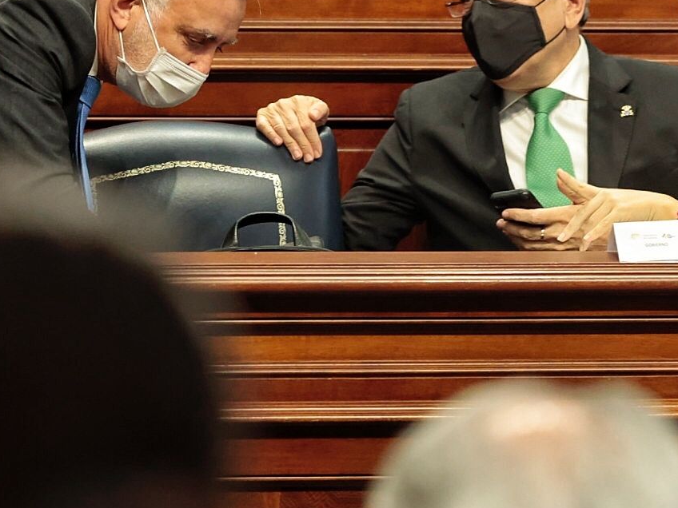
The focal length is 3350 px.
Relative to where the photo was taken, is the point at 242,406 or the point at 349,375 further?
the point at 349,375

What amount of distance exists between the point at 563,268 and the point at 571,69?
2128 millimetres

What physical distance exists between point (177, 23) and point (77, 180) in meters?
0.42

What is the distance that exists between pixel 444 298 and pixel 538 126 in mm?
2072

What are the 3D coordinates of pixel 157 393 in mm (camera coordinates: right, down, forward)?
(-52, 40, 961)

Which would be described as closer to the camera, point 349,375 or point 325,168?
point 349,375

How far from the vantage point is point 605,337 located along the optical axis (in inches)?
163

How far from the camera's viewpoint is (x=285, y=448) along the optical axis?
13.4 feet

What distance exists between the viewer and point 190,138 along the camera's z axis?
5517 mm

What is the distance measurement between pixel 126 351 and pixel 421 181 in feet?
17.0

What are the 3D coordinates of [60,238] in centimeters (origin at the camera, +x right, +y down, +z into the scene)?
(-8, 0, 96)

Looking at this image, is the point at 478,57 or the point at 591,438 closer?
the point at 591,438

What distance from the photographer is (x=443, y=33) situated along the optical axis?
6.70 m

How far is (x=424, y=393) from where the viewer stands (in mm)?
4100

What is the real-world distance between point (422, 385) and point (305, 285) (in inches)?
7.4

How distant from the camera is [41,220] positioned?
96 centimetres

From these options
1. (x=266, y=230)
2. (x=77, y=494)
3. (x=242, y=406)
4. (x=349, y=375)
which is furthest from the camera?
(x=266, y=230)

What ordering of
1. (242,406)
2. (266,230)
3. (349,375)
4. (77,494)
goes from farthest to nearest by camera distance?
1. (266,230)
2. (349,375)
3. (242,406)
4. (77,494)

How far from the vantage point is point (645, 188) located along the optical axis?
6.06 m

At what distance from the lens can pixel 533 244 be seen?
5.37 meters

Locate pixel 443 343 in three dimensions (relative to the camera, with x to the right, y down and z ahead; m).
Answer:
(0.13, 0.11, 4.12)

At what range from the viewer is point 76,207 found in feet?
3.33

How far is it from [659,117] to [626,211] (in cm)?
75
